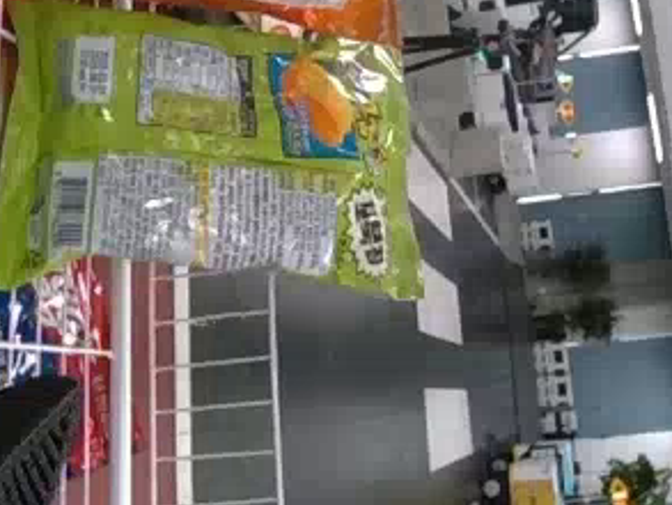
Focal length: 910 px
The distance from the camera to the spot at pixel x=143, y=8 is 20.4 inches.
The spot at pixel x=395, y=30 lies at roughly 22.5 inches from the camera.
In camera coordinates, the spot at pixel x=81, y=210 has a depth of 18.5 inches.
From the viewpoint of this photo, the spot at pixel x=10, y=228 is 18.7 inches away.
Looking through the camera, the spot at pixel x=326, y=145 is about 20.4 inches away.
From the viewpoint of this photo, the spot at pixel x=92, y=338 is 22.0 inches away.
